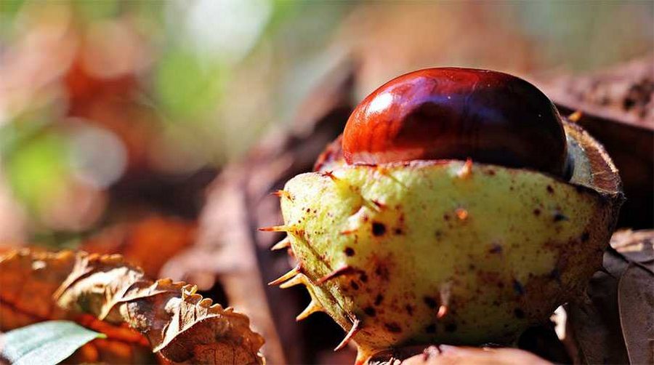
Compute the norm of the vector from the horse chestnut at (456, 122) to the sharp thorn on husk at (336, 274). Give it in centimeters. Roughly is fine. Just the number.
3
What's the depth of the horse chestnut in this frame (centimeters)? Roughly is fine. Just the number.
16
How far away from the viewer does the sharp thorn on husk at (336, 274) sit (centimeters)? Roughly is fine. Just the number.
16
